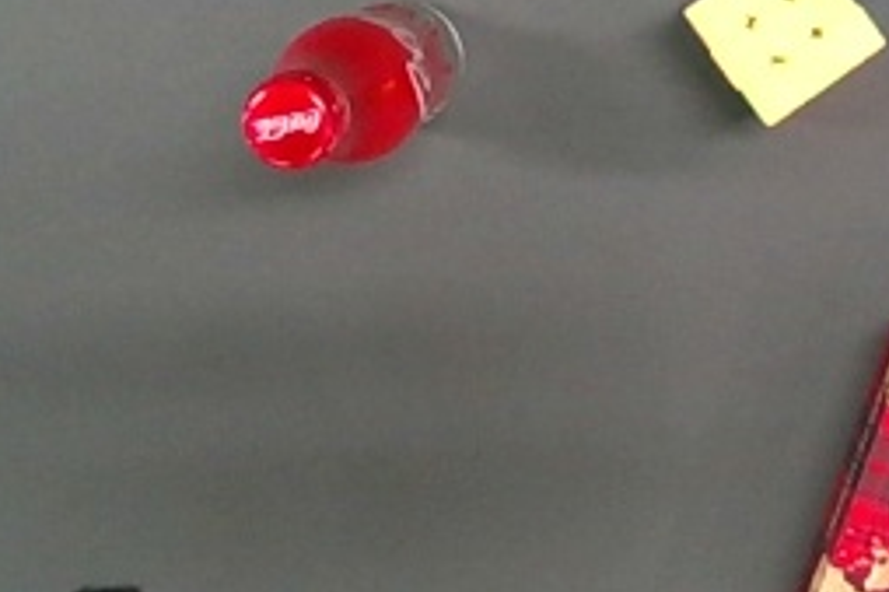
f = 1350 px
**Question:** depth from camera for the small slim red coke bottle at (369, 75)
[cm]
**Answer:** around 43.3 cm

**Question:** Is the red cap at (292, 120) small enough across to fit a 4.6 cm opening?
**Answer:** yes

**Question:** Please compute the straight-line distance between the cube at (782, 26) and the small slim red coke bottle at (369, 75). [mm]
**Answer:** around 166 mm

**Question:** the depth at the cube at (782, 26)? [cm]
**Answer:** around 51.5 cm

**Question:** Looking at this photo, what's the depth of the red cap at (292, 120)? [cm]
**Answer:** around 39.6 cm

